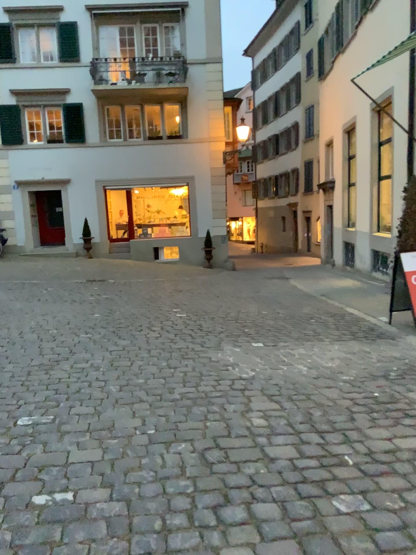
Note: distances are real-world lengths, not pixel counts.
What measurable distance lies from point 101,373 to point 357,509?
2.46 meters

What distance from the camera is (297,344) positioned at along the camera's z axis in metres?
4.97

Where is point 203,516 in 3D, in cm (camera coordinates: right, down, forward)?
(-1, 107, 201)

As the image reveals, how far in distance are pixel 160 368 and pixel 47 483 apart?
6.14ft

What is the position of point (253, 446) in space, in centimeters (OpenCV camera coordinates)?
(27, 101, 265)

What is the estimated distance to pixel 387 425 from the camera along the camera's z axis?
118 inches

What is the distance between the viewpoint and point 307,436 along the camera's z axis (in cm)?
281

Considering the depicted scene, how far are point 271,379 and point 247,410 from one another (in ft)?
2.33

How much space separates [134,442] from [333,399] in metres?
1.56

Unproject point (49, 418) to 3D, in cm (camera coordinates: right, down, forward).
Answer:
(-104, 97, 304)

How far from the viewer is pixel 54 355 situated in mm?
4402

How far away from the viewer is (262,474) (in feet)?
7.70

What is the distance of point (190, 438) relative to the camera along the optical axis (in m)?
2.75

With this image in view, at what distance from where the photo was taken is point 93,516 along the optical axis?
2012 millimetres

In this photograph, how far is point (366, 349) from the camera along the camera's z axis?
190 inches

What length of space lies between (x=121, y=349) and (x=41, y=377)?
3.32 feet

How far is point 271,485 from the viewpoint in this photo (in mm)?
2250
